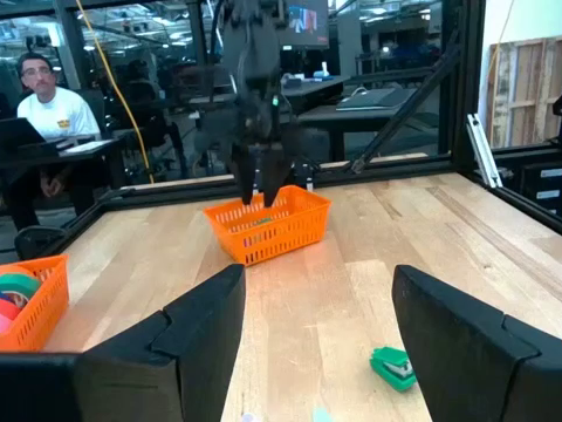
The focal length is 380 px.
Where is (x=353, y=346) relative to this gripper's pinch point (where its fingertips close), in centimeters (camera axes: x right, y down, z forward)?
(5.4, 10.1, 22.9)

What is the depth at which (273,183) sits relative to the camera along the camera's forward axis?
49.5cm

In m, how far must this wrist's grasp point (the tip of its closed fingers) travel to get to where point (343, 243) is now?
0.42

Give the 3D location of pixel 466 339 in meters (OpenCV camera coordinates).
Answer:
(0.035, 0.024, 0.070)

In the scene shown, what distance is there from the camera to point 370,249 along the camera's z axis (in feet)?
1.65

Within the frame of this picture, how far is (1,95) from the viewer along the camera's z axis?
124.69 inches

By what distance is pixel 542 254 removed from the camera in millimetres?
441

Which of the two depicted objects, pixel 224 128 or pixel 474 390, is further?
pixel 224 128

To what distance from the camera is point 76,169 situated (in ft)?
7.15

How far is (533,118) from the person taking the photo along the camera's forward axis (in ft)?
10.27

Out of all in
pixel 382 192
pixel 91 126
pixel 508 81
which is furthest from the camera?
pixel 508 81

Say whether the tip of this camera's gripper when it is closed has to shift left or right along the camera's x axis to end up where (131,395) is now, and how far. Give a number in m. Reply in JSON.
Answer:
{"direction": "left", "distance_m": 0.028}

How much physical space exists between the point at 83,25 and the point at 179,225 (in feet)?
9.63

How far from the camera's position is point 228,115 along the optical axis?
16.94 inches

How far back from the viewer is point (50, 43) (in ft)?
9.98

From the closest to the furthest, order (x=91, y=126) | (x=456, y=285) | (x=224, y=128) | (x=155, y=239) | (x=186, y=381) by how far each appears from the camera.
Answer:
(x=186, y=381) → (x=456, y=285) → (x=224, y=128) → (x=155, y=239) → (x=91, y=126)

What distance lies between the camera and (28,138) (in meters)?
2.10

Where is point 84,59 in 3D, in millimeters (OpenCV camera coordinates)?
(-1501, -1160, 2900)

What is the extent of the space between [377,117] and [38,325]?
1016mm

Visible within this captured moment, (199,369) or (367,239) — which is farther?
(367,239)

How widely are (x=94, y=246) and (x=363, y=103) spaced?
0.98m

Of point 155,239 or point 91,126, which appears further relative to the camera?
point 91,126

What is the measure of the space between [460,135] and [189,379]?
778 mm

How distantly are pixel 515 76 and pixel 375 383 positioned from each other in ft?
11.57

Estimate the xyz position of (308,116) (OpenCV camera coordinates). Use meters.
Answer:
(0.089, -0.306, 1.235)

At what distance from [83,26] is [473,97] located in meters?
3.07

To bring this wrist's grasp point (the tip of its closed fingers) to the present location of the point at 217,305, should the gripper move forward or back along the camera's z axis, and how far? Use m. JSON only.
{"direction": "back", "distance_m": 0.032}
